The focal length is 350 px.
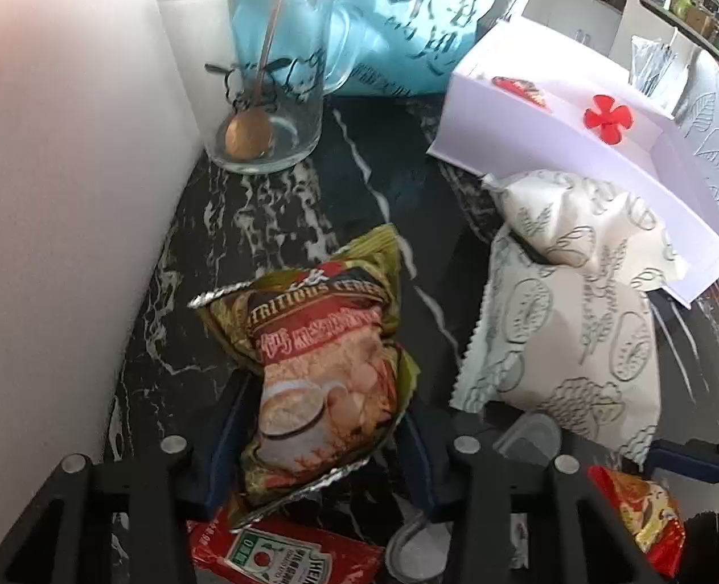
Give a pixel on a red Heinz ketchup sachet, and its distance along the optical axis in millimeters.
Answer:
[287, 566], 88 millimeters

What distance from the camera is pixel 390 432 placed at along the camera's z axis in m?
0.090

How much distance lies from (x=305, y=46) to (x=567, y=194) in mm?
127

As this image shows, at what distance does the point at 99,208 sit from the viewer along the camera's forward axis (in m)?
0.105

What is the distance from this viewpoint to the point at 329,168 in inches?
7.63

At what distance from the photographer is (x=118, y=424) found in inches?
4.37

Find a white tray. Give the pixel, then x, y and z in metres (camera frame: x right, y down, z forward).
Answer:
(559,156), at (0.113, -0.072, 0.160)

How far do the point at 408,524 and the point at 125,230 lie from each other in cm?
16.4

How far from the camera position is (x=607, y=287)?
0.373ft

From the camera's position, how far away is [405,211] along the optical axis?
181 millimetres

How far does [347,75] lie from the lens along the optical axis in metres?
0.201

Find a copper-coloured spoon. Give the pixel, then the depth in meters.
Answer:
(250, 133), 0.156 meters

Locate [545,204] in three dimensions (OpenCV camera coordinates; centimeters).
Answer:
(7.3, -3.3, 11.9)

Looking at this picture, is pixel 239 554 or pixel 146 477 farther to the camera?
pixel 239 554

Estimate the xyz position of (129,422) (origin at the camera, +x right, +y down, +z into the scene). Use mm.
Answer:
(-92, 55, 113)

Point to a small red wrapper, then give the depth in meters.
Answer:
[520,87], 0.237 meters

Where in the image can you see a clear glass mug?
(258,82)

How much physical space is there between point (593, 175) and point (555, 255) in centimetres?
7.0

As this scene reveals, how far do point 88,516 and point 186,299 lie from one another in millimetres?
111

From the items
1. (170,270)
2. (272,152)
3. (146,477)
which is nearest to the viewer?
(146,477)

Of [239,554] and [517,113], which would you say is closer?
[239,554]

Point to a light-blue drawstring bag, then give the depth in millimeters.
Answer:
(389,2), 152 millimeters

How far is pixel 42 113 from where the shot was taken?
0.064 metres
